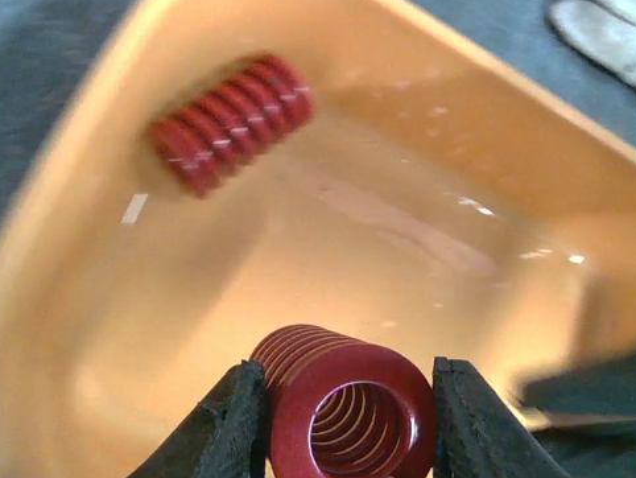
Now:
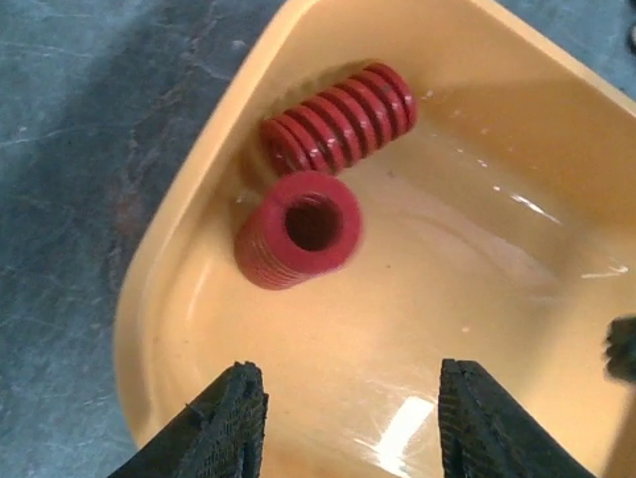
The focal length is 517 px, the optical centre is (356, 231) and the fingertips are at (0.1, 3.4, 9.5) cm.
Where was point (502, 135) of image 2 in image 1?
[413, 123]
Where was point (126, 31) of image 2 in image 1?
out of view
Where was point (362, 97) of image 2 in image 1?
[251, 92]
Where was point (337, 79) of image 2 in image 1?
[227, 75]
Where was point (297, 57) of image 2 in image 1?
[176, 54]
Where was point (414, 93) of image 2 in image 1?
[312, 84]
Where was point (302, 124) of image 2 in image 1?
[189, 125]
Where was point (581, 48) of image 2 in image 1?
[498, 29]
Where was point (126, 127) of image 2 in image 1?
[6, 132]
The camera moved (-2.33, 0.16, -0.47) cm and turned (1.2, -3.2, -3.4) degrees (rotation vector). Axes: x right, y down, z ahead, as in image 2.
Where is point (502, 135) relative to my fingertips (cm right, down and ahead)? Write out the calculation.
Match in image 1: (413, 123)
Lens distortion: small
With the camera's turn undone = (413, 123) rotated by (-1.2, 3.2, 3.4) degrees = (448, 138)
Disparity in x = 448 - 502 = -54 px
Pixels from centre = 448 - 356 = 92 px
Depth = (focal length · move right - pixels from centre · move ahead) / disparity = (517 · (-2.33) - 92 · (-0.47)) / (-54) = (-1204.61 - (-43.24)) / (-54) = -1161.37 / (-54) = 21.5 cm
Right of the camera = (x - centre x) · depth / focal length = (502 - 356) · 21.5 / 517 = 6.1 cm
Down from the camera = (y - centre y) · depth / focal length = (135 - 231) · 21.5 / 517 = -4.0 cm
Offset = (right, down, depth) - fingertips = (6.1, -4.0, 21.5) - (0.1, 3.4, 9.5) = (6.0, -7.4, 12.0) cm
If I closed now, would that point be between the fingertips? no
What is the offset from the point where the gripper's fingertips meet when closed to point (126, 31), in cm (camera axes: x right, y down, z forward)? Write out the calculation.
Match in image 1: out of view, so can't triangulate
Depth by eye ≈ 18.6 cm
Right of the camera ≈ -8.4 cm
Down from the camera ≈ -7.3 cm
Offset = (right, down, depth) - fingertips = (-8.4, -7.3, 18.6) - (0.1, 3.4, 9.5) = (-8.5, -10.7, 9.1) cm
If I closed now, would that point be between the fingertips? no
